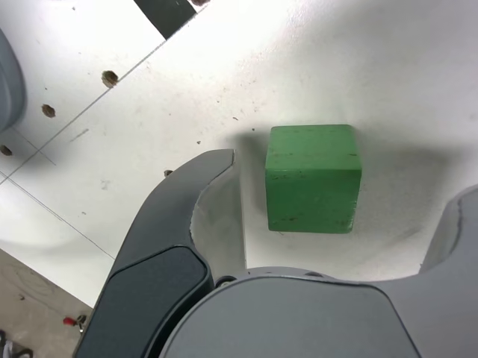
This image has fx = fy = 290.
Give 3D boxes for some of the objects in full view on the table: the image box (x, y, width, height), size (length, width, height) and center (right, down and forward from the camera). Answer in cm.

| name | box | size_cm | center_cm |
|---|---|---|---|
| green wooden cube | [265, 125, 96, 108] | [3.9, 3.5, 4.5] | [3.5, -0.3, 14.4] |

